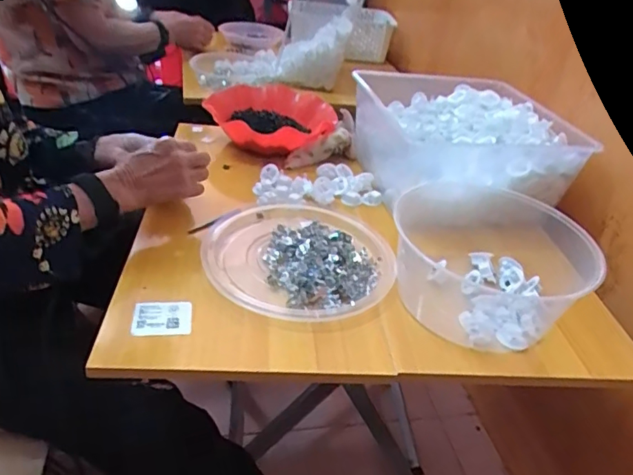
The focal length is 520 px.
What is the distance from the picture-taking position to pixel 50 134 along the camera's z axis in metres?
0.78

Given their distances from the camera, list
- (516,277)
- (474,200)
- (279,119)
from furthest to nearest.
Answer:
(279,119) > (474,200) > (516,277)

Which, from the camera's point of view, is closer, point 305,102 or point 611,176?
point 611,176

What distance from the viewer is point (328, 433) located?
1.17 m

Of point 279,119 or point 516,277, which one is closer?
point 516,277

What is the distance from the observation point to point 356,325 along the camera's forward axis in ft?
1.88

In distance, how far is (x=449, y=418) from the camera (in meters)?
1.12

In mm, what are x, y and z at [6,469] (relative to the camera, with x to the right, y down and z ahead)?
(-378, 283, 630)

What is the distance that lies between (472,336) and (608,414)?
401 mm

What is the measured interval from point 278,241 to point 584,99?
21.31 inches

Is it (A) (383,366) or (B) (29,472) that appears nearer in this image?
(A) (383,366)

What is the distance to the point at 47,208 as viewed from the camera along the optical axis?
1.715ft

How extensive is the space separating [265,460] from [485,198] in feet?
2.62

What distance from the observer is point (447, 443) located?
1.14 m

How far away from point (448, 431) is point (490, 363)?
0.65m

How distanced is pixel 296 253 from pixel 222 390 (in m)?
0.59

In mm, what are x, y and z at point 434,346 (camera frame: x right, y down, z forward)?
(129, 119, 566)

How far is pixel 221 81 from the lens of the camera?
1315 millimetres

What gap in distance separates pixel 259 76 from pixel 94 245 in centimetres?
92.5

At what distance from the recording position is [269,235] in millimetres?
692

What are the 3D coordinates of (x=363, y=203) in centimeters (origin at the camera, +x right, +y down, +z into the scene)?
(7.5, -5.4, 82.4)

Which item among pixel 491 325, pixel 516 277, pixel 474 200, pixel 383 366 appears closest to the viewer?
pixel 383 366

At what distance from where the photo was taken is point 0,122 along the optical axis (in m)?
0.63
